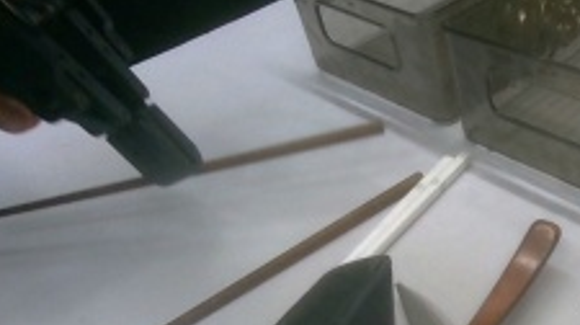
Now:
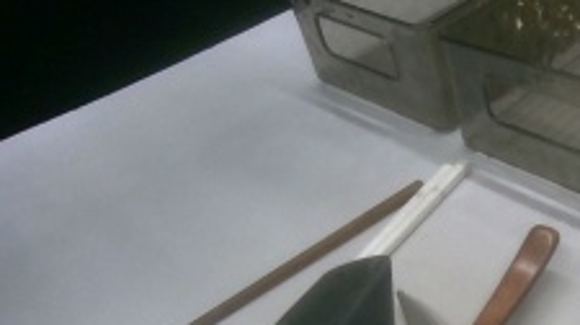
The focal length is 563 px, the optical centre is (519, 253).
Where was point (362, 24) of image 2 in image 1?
[362, 13]
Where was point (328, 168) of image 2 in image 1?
[327, 158]
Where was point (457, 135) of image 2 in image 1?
[458, 127]
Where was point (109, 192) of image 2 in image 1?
[103, 178]
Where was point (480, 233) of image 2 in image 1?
[480, 227]
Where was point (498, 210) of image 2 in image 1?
[498, 204]
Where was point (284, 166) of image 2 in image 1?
[282, 155]
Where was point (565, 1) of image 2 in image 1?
out of view
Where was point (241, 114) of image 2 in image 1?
[238, 102]
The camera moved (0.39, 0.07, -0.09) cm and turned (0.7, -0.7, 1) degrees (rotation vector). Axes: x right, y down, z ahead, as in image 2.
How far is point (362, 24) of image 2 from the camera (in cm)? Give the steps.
Same point in image 1: (362, 13)
Lens distortion: small
Without the rotation = (362, 13) rotated by (-0.7, 0.7, -1) degrees = (366, 25)
Parallax in x = 366 - 362 = 4 px, too small to triangulate
Depth ~ 36.1 cm
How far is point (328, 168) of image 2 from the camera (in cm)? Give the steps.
Same point in image 1: (327, 158)
Lens distortion: small
Without the rotation = (327, 158) rotated by (-0.7, 0.7, -1) degrees = (333, 169)
Parallax in x = 333 - 328 = 5 px, too small to triangulate
Depth ~ 37.1 cm
